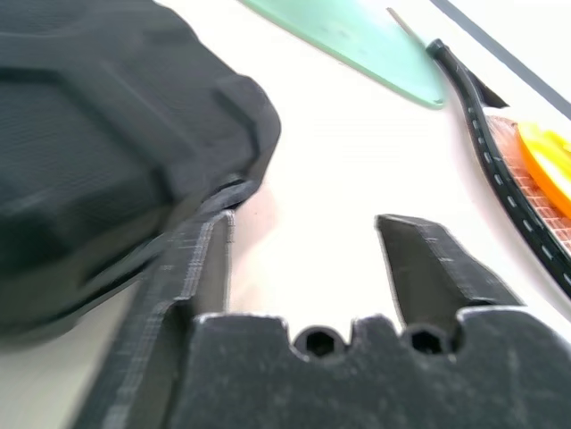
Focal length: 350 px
**Estimate the distance between the camera and the spot at 352,349.
1. 5 cm 2. 8 cm 3. 3 cm**
1. 5 cm

**Which of these is closer to the viewer: the spot at 160,413 or the spot at 505,136?
1. the spot at 505,136 2. the spot at 160,413**
2. the spot at 160,413

**How far is it from the spot at 352,349 over to the spot at 354,54?
1. 58 cm 2. 34 cm 3. 99 cm**
2. 34 cm

**Give me the depth of the spot at 485,297.
1. 3 cm 2. 6 cm**
2. 6 cm

**What is the true 3D distance from the spot at 248,106 to the spot at 485,297?
1. 11 cm 2. 21 cm 3. 42 cm 4. 81 cm**
1. 11 cm

**distance camera the spot at 204,197
1. 12 cm 2. 6 cm 3. 3 cm**
1. 12 cm

